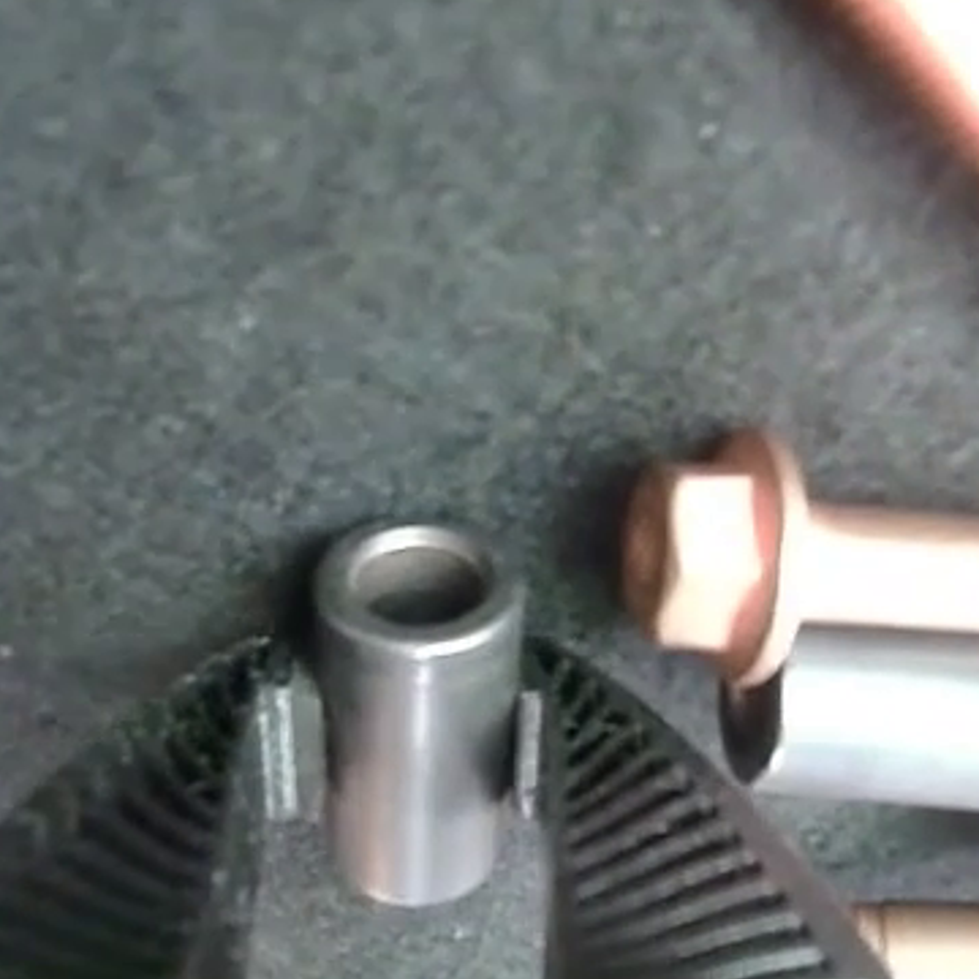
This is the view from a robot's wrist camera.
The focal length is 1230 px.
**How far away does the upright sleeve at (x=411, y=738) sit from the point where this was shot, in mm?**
About 112 mm

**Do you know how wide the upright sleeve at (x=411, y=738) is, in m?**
About 0.021 m

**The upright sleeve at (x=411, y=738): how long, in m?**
About 0.039 m

